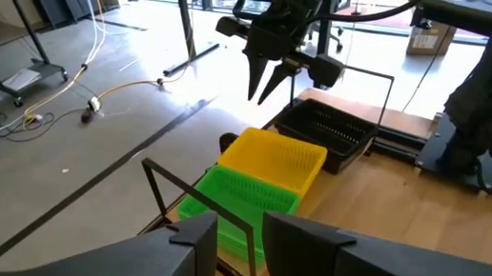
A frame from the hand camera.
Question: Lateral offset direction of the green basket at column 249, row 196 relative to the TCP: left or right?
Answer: Right, as far as I can tell.

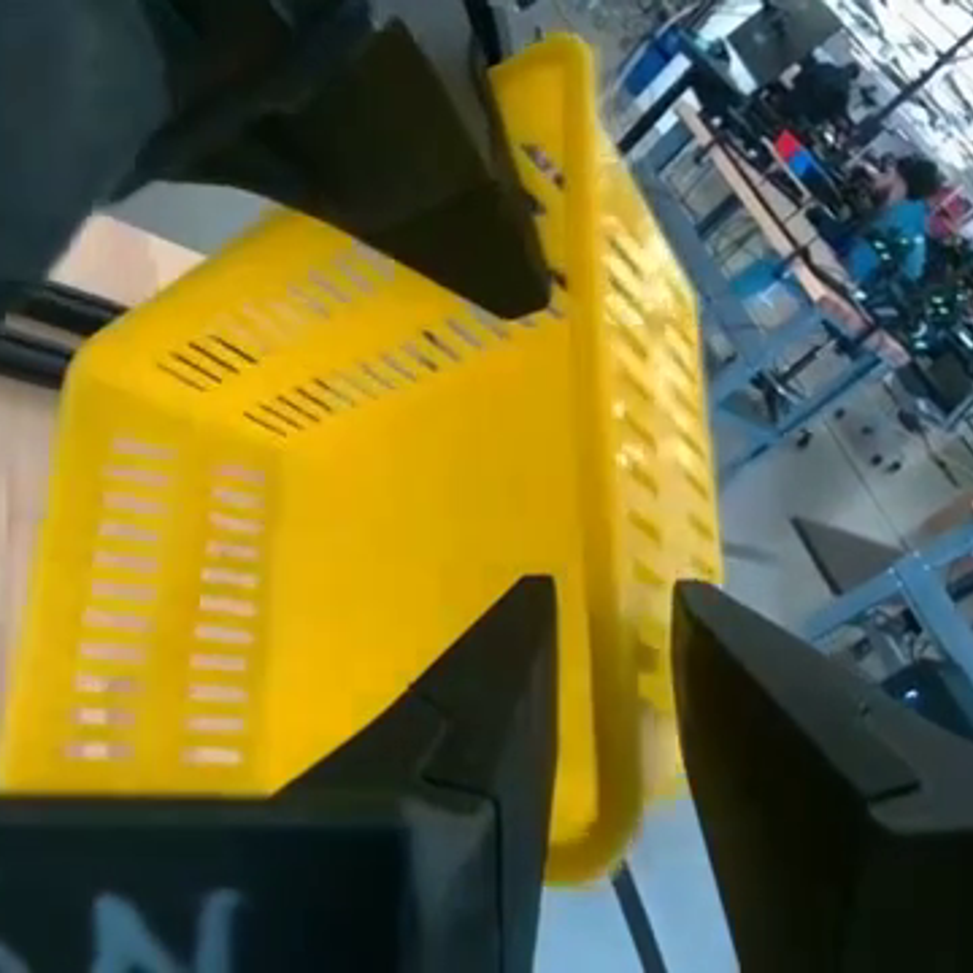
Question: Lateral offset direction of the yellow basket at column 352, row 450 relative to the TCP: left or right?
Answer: Left, as far as I can tell.

